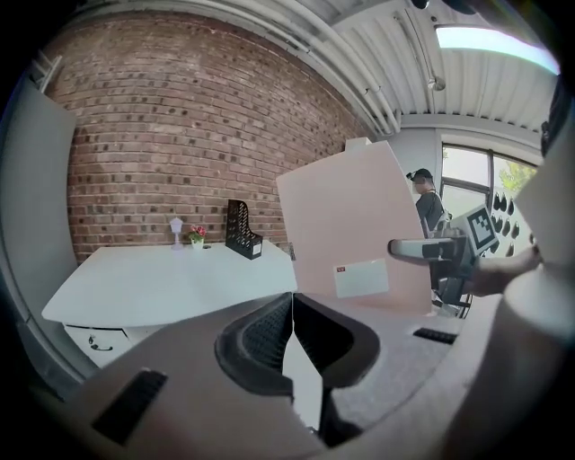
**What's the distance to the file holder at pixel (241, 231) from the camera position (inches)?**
About 31.6in.

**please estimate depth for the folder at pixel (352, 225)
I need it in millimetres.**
Its depth is about 213mm.

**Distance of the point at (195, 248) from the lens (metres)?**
Estimated at 0.708m.

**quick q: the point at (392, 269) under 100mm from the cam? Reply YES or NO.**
NO

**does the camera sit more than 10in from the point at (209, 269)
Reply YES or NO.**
YES

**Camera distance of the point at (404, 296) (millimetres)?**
That's 172mm.

